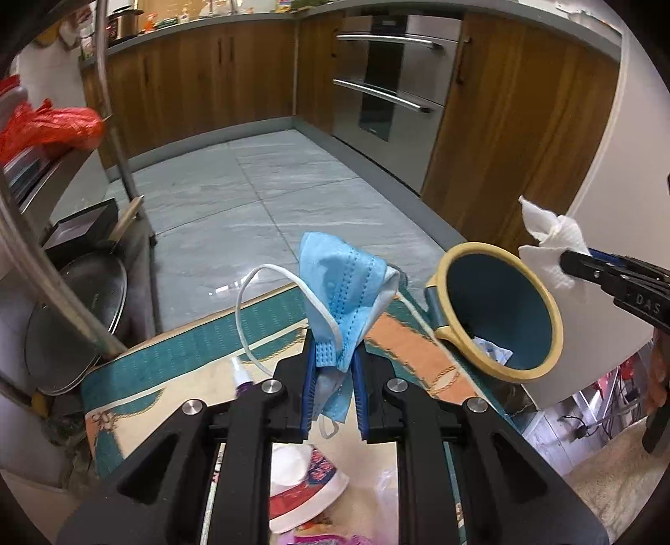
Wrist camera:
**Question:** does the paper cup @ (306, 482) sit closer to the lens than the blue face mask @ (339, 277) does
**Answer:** no

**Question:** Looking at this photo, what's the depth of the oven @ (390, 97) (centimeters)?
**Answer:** 65.2

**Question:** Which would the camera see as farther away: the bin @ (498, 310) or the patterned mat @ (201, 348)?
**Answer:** bin

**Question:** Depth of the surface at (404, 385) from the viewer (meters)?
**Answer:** 0.075

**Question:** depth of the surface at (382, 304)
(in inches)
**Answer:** 4.3

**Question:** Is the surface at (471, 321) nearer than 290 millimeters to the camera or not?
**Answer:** no

